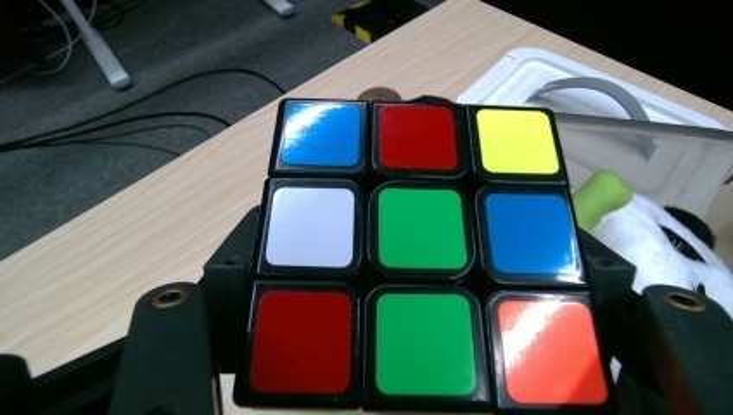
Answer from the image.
Query: What distance separates the spot at pixel (x=21, y=211) from the camera? Give it in mm. Digits only.
Result: 1117
Query: How far are the cube at (x=422, y=255) and the spot at pixel (x=365, y=197) from each other? Give it in mm. Digits only.
Result: 17
Query: ok so the spot at pixel (x=49, y=248) and the cube at (x=422, y=255), which one is further away from the camera in this shot
Result: spot at pixel (x=49, y=248)
Query: Could you work out the distance between the spot at pixel (x=151, y=230) and the spot at pixel (x=21, y=211)? Give it in mm. Digits only.
Result: 1156
Query: For the spot at pixel (x=206, y=104) and the spot at pixel (x=151, y=230), how much farther from the camera is the first? Give it in mm. Digits only.
Result: 1046
